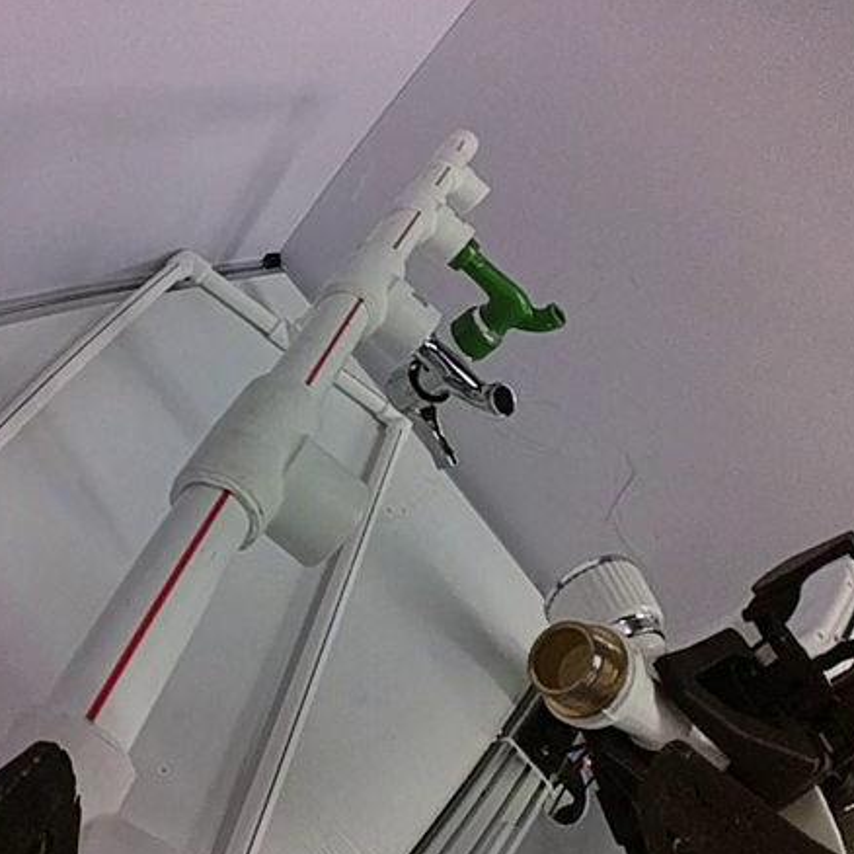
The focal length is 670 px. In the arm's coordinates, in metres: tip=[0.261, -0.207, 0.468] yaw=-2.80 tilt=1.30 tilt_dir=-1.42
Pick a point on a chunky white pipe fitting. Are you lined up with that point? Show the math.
Chunky white pipe fitting: at (246, 453)
Where the gripper would land if it went straight down: (189, 847)
Gap right in the image ~ -0.004 m
Gap up in the image ~ 0.123 m
Image right, in the arm's axes = (cos(yaw), sin(yaw)) = (cos(-2.80), sin(-2.80)) = (-0.942, -0.335)
Image up, in the arm's axes = (-sin(yaw), cos(yaw)) = (0.335, -0.942)
Move = gap right * image right + gap up * image up = -0.004 * (-0.942, -0.335) + 0.123 * (0.335, -0.942) = (0.045, -0.115) m
New position = tip + move = (0.261, -0.207) + (0.045, -0.115) = (0.306, -0.322) m
Length of the move = sqrt(0.045**2 + (-0.115)**2) = 0.123 m
Lined up (within 0.02 m)? 0.123 >= 0.02, so no
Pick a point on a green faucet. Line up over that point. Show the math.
Green faucet: at (480, 330)
Where the gripper would land if it went straight down: (189, 847)
Gap right in the image ~ 0.179 m
Gap up in the image ~ 0.392 m
Image right, in the arm's axes = (cos(yaw), sin(yaw)) = (cos(-2.80), sin(-2.80)) = (-0.942, -0.335)
Image up, in the arm's axes = (-sin(yaw), cos(yaw)) = (0.335, -0.942)
Move = gap right * image right + gap up * image up = 0.179 * (-0.942, -0.335) + 0.392 * (0.335, -0.942) = (-0.037, -0.429) m
New position = tip + move = (0.261, -0.207) + (-0.037, -0.429) = (0.224, -0.636) m
Length of the move = sqrt((-0.037)**2 + (-0.429)**2) = 0.431 m
Lined up before moving (within 0.02 m)? 0.431 >= 0.02, so no
